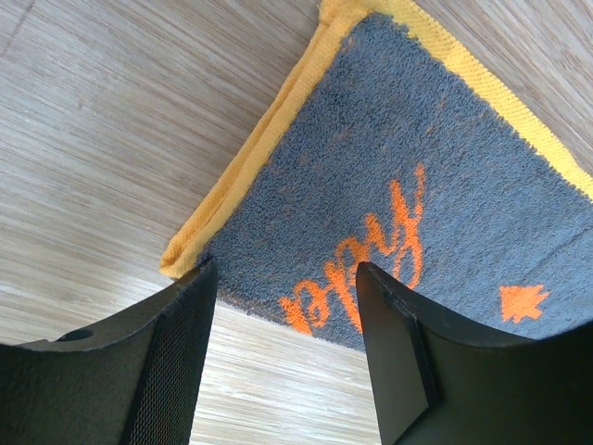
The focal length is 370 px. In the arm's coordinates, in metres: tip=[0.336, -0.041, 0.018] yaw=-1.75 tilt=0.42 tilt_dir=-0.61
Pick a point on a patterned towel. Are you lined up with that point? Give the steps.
Patterned towel: pixel (392, 155)
Where the gripper would land: (287, 263)
Gap right in the image ≈ 0.039 m
Gap up in the image ≈ 0.046 m
Image right, in the arm's axes = (cos(yaw), sin(yaw)) = (cos(-1.75), sin(-1.75)) = (-0.178, -0.984)
Image up, in the arm's axes = (-sin(yaw), cos(yaw)) = (0.984, -0.178)
Move = gap right × image right + gap up × image up = 0.039 × (-0.178, -0.984) + 0.046 × (0.984, -0.178) = (0.038, -0.047) m
Target = tip + move = (0.336, -0.041) + (0.038, -0.047) = (0.374, -0.088) m
Length of the move = √(0.038² + (-0.047)²) = 0.060 m
Lined up (within 0.02 m)? 0.060 ≥ 0.02, so no
